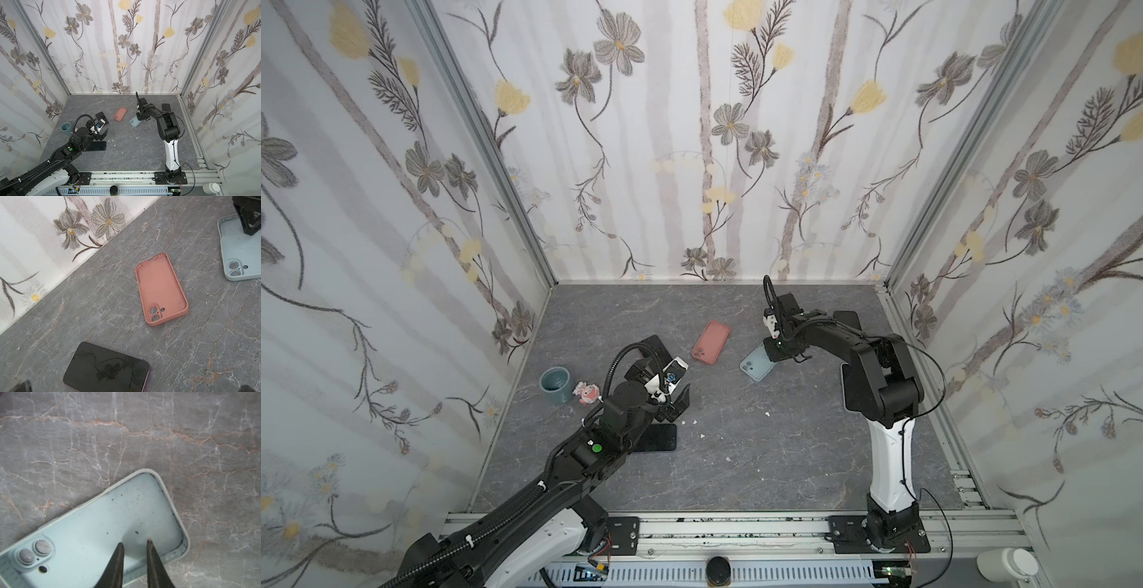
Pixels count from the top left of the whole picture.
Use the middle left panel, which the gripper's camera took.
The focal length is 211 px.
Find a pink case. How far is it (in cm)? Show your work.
Position in the image: (162, 290)
Edge pixels: (140, 296), (178, 281)
Span in the image = √((178 − 140)² + (296 − 281)²) = 41 px
Actual span ≈ 7.5 cm
Distance = focal length × actual span ÷ span in the image = 211 × 7.5 ÷ 41 = 38.6 cm
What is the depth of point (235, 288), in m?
0.33
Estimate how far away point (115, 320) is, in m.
0.40
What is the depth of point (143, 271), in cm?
44.1
